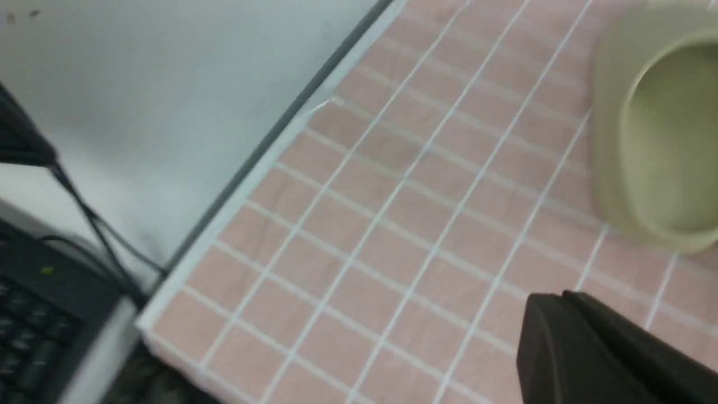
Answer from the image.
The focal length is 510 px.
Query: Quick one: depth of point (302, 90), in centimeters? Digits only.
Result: 45.2
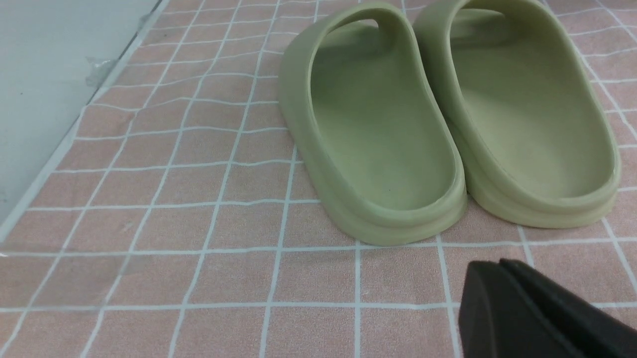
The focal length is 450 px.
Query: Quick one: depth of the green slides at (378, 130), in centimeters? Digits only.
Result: 31.6
